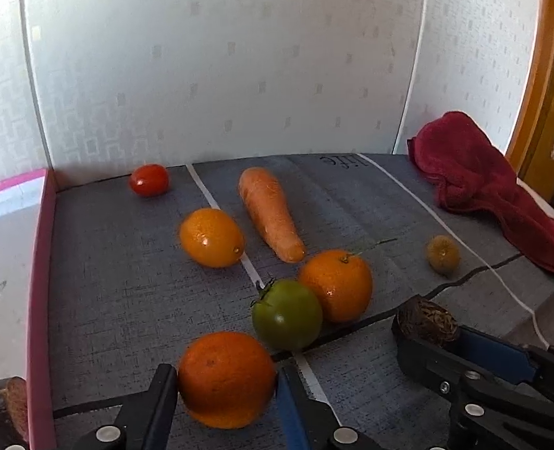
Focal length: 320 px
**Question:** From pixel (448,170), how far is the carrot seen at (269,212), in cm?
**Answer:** 22.9 centimetres

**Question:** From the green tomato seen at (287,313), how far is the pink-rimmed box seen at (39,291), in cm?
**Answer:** 12.8 centimetres

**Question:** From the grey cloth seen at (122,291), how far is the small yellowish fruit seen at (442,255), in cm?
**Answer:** 20.9 centimetres

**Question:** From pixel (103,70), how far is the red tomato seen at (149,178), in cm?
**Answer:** 10.1 centimetres

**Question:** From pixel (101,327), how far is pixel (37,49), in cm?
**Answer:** 21.7 centimetres

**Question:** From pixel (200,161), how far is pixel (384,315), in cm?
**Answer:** 21.4 centimetres

